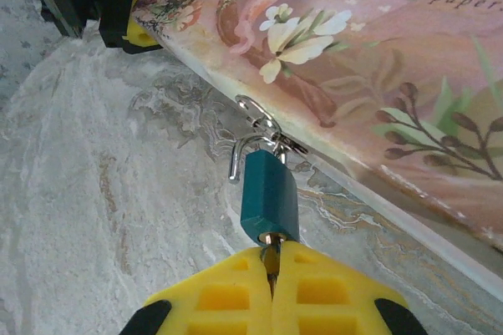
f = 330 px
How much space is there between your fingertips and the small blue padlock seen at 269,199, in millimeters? 19
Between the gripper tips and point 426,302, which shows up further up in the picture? the gripper tips
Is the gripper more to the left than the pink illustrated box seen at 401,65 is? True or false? true
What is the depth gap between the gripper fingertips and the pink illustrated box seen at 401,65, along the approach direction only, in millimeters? 15
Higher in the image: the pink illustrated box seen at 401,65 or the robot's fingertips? the pink illustrated box seen at 401,65
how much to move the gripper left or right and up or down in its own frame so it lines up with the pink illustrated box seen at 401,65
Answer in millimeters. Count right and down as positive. [34, -53]
